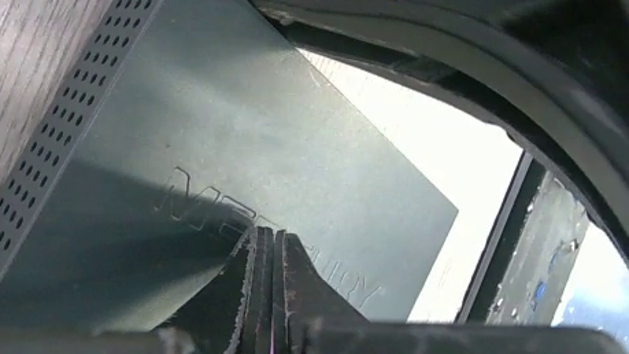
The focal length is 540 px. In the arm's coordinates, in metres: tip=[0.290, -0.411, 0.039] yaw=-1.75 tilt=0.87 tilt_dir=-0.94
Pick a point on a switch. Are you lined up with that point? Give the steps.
Switch: at (155, 157)
Spot straight below the gripper: (211, 211)
Offset right in the image: about -0.030 m
Offset up in the image: about 0.028 m
Image right, in the arm's axes = (cos(yaw), sin(yaw)) = (cos(-1.75), sin(-1.75)) = (-0.178, -0.984)
Image up, in the arm's axes = (-sin(yaw), cos(yaw)) = (0.984, -0.178)
Move = offset right * image right + offset up * image up = -0.030 * (-0.178, -0.984) + 0.028 * (0.984, -0.178) = (0.033, 0.025) m
Goal = tip + move = (0.290, -0.411) + (0.033, 0.025) = (0.323, -0.386) m
Length of the move = sqrt(0.033^2 + 0.025^2) = 0.041 m
Lined up (within 0.02 m)? 0.041 >= 0.02, so no
